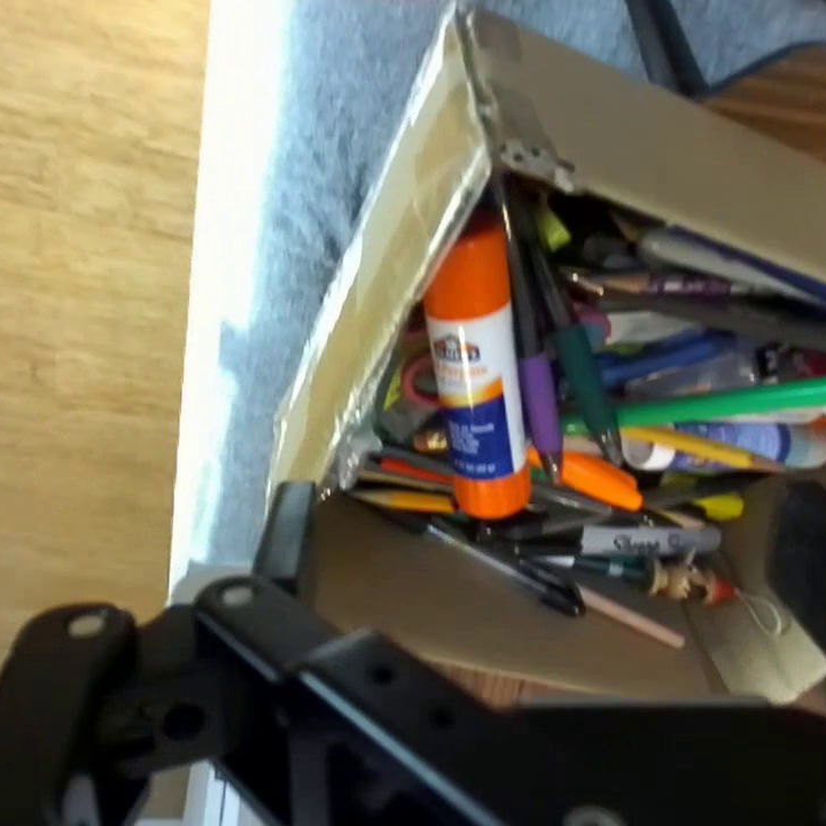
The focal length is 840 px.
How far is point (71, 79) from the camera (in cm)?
122.2
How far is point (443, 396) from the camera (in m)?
0.274
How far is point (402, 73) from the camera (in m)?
0.775
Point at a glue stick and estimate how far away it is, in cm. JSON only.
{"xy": [473, 367], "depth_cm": 26.1}
